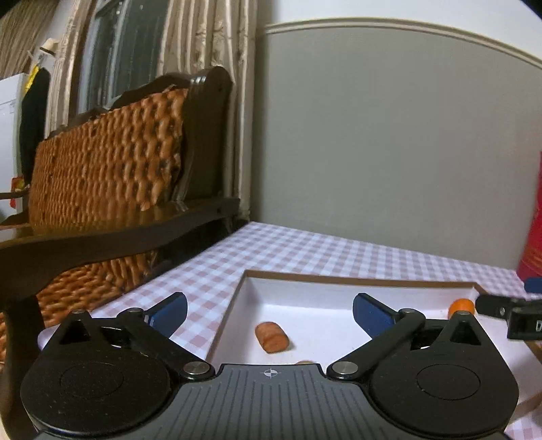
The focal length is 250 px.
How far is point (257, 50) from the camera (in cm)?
56.8
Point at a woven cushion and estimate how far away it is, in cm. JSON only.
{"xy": [115, 164], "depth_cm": 59.6}
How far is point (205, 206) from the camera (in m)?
0.506
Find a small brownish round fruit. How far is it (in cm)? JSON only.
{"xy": [271, 336], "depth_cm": 21.7}
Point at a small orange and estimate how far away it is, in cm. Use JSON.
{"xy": [465, 304], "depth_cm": 24.2}
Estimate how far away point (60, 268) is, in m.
0.230
